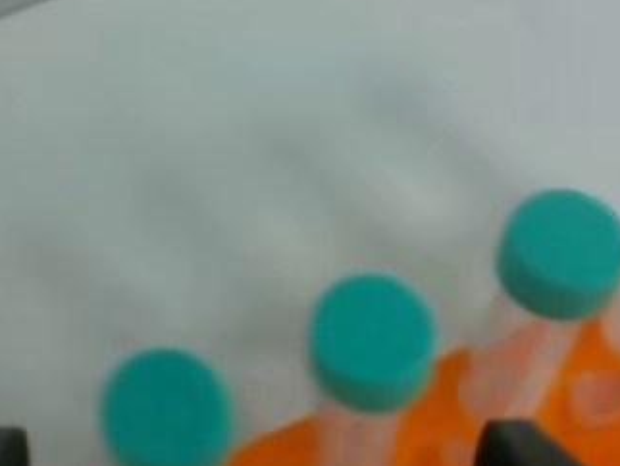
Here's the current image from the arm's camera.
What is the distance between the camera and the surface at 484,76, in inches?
It's roughly 14.8 inches from the lens.
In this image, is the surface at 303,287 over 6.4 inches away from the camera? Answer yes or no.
Yes
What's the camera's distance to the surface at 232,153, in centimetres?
Depth: 35.3 centimetres.
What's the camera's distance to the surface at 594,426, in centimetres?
The surface at 594,426 sits about 26.9 centimetres away.
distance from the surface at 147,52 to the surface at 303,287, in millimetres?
The distance is about 100 millimetres.
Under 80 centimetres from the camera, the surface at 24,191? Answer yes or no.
Yes
